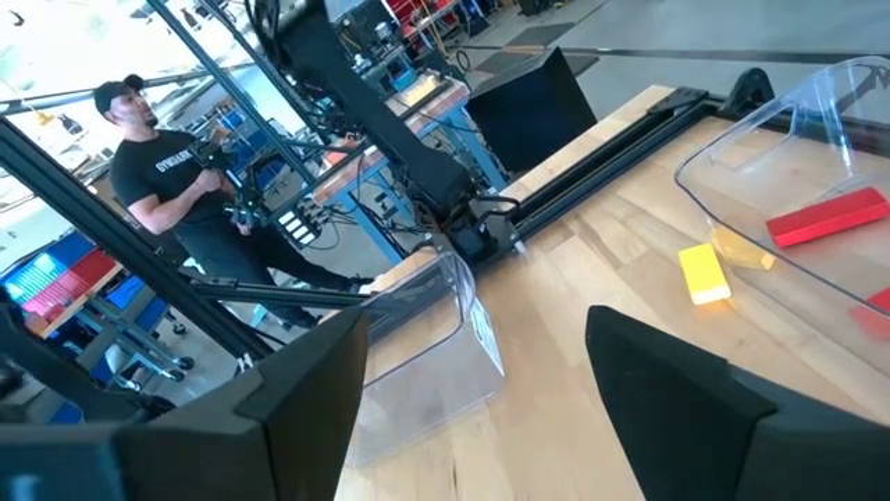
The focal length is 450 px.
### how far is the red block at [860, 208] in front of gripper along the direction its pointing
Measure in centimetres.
25 cm

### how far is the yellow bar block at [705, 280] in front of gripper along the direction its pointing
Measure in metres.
0.27 m

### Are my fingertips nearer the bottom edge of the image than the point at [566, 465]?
no

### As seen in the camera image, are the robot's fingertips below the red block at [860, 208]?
yes

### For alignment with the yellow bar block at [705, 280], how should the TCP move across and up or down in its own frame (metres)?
right 0.22 m, down 0.11 m

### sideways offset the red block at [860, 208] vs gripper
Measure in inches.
right 13 in

